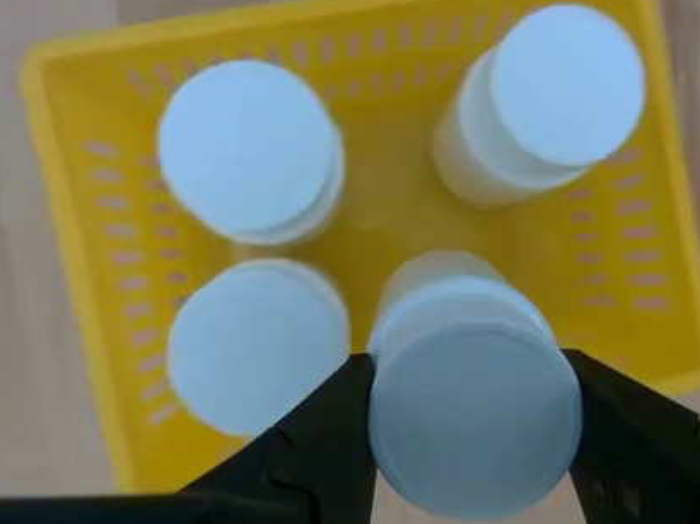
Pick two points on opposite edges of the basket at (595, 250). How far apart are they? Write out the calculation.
True span ≈ 15.3 cm
Edge pixels: (69, 273), (681, 155)
Span in the image = √((681 - 69)² + (273 - 155)²) = 623 px
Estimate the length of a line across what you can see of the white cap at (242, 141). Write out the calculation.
True span ≈ 3.6 cm
Edge pixels: (195, 77), (298, 215)
Span in the image = √((298 - 195)² + (215 - 77)²) = 172 px
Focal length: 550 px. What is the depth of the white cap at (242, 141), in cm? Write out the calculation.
Distance = focal length × true span / span in the image = 550 × 3.6 / 172 = 11.5 cm
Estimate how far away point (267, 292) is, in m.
0.119
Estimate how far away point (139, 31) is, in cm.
12.8
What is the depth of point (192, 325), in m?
0.117
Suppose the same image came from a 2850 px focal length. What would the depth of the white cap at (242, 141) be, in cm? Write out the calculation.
Distance = focal length × true span / span in the image = 2850 × 3.6 / 172 = 59.7 cm
